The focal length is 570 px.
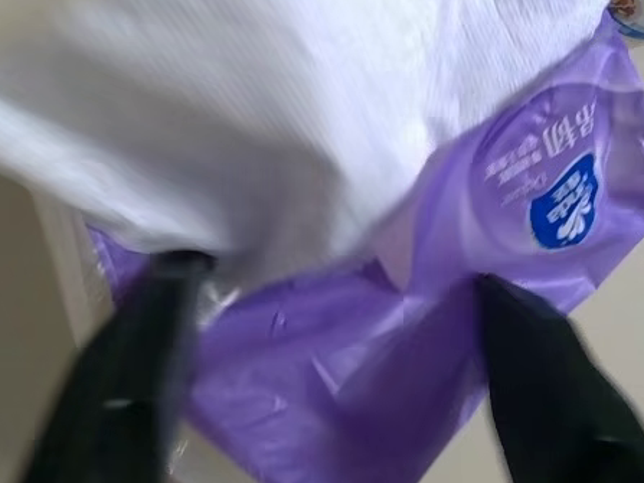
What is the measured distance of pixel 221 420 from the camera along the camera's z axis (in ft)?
0.329

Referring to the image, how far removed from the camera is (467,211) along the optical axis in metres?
0.121

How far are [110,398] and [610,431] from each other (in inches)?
2.70

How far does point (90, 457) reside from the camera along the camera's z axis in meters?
0.071

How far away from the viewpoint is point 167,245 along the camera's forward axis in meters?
0.100

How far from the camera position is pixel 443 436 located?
115 mm

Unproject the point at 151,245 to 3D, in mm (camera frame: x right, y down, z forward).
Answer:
(-30, 1, 99)

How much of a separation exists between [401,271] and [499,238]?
0.025 metres

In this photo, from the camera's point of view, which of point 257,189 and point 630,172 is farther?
point 630,172

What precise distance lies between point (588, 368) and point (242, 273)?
6.1cm

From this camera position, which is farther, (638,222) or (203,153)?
(638,222)

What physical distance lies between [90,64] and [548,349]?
0.082m

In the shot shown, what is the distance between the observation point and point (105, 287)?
104mm

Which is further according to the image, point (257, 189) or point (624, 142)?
point (624, 142)

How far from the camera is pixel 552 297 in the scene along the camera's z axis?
127 millimetres

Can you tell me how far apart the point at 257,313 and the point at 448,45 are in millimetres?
63

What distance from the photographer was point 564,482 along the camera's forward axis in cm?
8.3

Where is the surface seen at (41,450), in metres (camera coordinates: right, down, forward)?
(-0.035, 0.026, 0.070)

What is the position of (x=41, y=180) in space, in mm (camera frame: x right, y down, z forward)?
(-44, -9, 87)

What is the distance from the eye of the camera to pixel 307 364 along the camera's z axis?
108 mm
